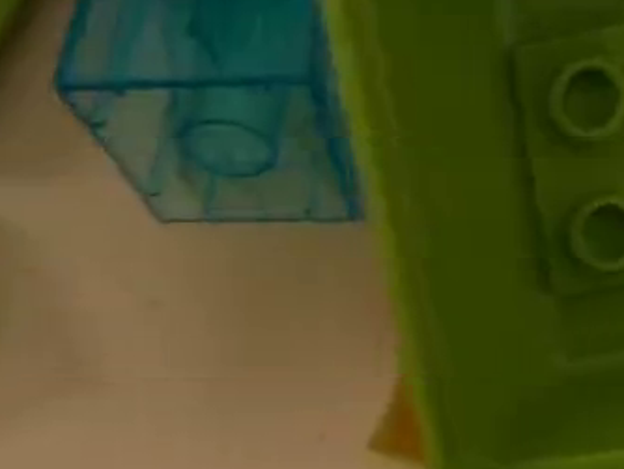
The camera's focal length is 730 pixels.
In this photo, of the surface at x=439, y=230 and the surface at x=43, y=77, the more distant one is the surface at x=43, y=77.
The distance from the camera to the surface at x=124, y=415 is 136 mm.
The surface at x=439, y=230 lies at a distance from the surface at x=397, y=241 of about 9 mm.
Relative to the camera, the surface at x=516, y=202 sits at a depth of 92 mm.
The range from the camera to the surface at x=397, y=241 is 71 mm.
